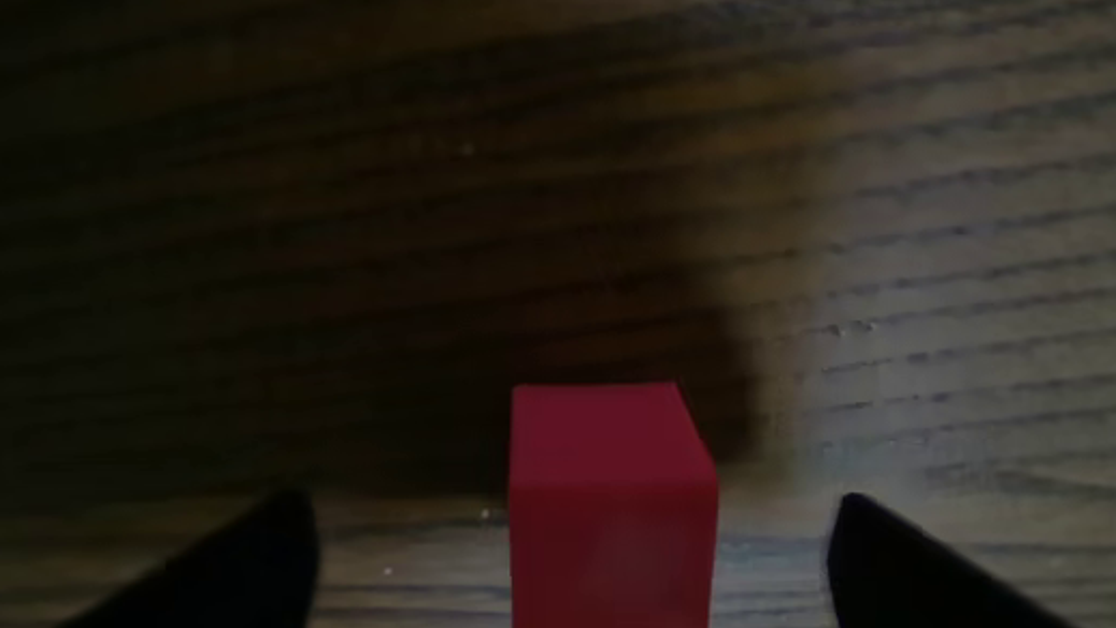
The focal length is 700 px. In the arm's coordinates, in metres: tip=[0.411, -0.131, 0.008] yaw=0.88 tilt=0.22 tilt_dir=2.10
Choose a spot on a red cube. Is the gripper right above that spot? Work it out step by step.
Red cube: pixel (613, 476)
Where the gripper would land: (566, 533)
Error right in the image ≈ 0.004 m
Error up in the image ≈ 0.015 m
Image right, in the arm's axes = (cos(yaw), sin(yaw)) = (cos(0.88), sin(0.88)) = (0.637, 0.771)
Image up, in the arm's axes = (-sin(yaw), cos(yaw)) = (-0.771, 0.637)
Move = error right × image right + error up × image up = 0.004 × (0.637, 0.771) + 0.015 × (-0.771, 0.637) = (-0.009, 0.013) m
New position = tip + move = (0.411, -0.131) + (-0.009, 0.013) = (0.402, -0.118) m
Length of the move = √((-0.009)² + 0.013²) = 0.016 m
Lined up (within 0.02 m)? 0.016 < 0.02, so yes
